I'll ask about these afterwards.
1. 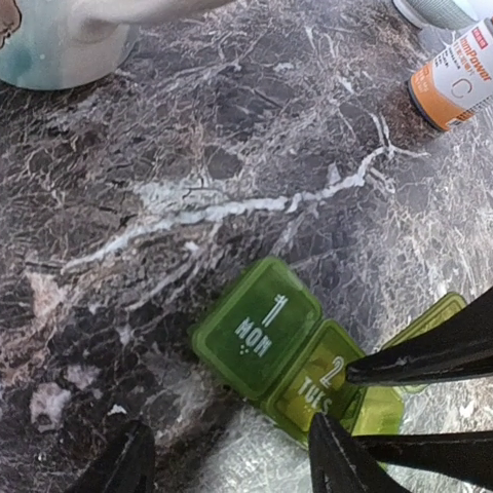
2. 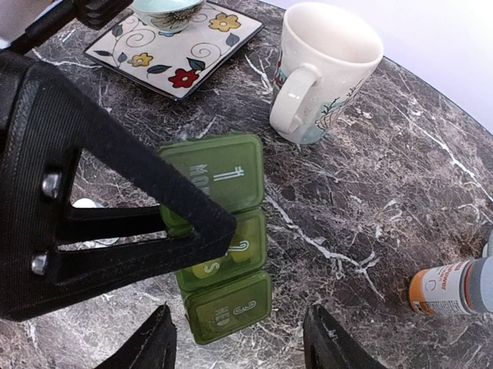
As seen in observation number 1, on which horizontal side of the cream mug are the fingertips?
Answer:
right
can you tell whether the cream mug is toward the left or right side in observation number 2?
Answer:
right
